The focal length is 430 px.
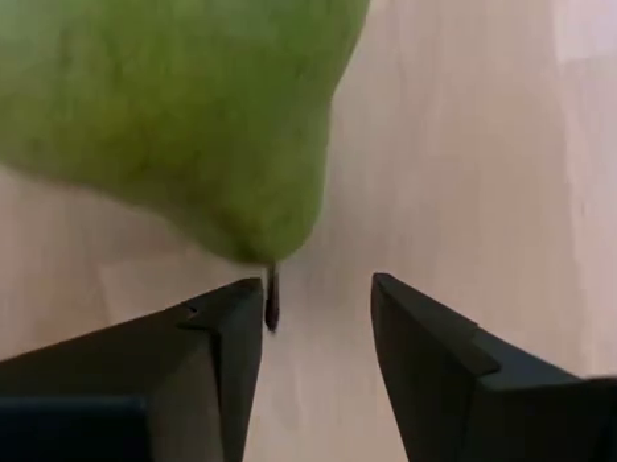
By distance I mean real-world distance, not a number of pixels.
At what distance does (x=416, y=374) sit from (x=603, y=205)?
0.106 m

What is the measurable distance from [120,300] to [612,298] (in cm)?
15.8

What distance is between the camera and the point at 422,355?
0.077 m

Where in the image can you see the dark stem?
(271, 300)

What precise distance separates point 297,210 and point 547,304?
0.091 meters

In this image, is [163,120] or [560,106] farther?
[560,106]

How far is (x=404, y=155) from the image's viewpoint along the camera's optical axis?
129 mm

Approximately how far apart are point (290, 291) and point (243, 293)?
0.036 meters

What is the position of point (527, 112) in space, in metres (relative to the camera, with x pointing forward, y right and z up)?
(0.136, 0.067, 0.036)

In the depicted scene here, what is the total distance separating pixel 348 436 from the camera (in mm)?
137

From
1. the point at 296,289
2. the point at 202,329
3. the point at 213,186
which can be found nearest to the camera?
the point at 202,329

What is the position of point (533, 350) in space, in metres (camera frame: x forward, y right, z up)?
(0.147, 0.074, -0.040)

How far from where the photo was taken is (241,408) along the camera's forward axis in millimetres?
79

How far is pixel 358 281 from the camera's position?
5.18 inches

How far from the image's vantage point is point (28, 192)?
0.109m

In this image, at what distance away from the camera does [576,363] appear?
0.151 m

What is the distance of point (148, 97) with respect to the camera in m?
0.085

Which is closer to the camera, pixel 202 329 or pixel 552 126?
pixel 202 329
